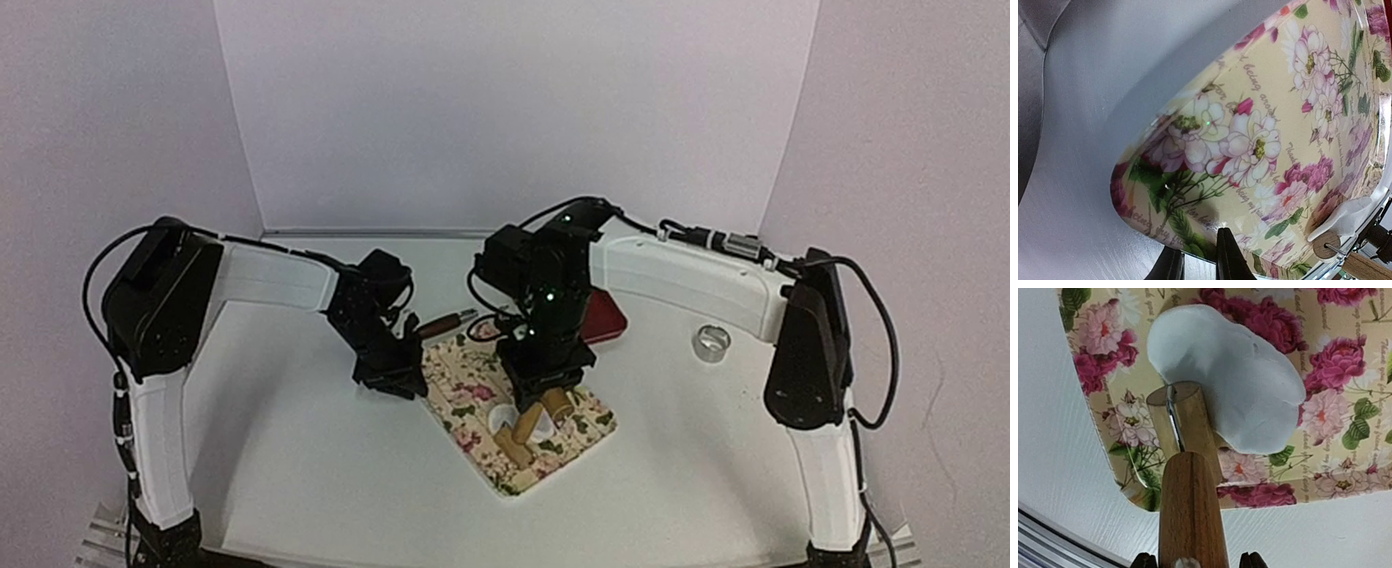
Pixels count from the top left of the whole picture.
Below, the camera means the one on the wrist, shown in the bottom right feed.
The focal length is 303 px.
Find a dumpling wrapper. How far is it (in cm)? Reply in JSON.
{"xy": [1231, 380], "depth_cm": 15.9}
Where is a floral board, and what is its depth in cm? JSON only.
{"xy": [1350, 306], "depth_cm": 15.0}
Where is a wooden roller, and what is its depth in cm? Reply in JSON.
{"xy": [1188, 496], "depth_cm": 11.3}
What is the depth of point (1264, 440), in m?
0.163
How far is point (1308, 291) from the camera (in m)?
0.150
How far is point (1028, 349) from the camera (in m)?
0.188
